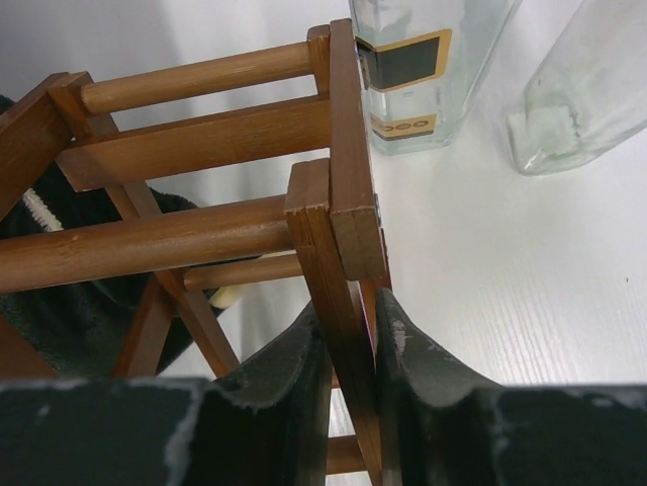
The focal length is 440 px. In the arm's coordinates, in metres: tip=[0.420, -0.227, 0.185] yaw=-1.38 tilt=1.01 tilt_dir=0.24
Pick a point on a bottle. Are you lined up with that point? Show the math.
Bottle: at (643, 53)
Spot straight below the gripper: (354, 298)
Error right in the picture ~ 0.108 m
Error up in the picture ~ 0.088 m
Picture right, in the arm's axes = (cos(yaw), sin(yaw)) = (cos(-1.38), sin(-1.38)) = (0.190, -0.982)
Picture up, in the arm's axes = (-sin(yaw), cos(yaw)) = (0.982, 0.190)
Move = error right * picture right + error up * picture up = 0.108 * (0.190, -0.982) + 0.088 * (0.982, 0.190) = (0.107, -0.089) m
Goal = tip + move = (0.420, -0.227) + (0.107, -0.089) = (0.527, -0.316) m
Distance to move = sqrt(0.107**2 + (-0.089)**2) = 0.139 m
Lined up (within 0.02 m)? 0.139 >= 0.02, so no
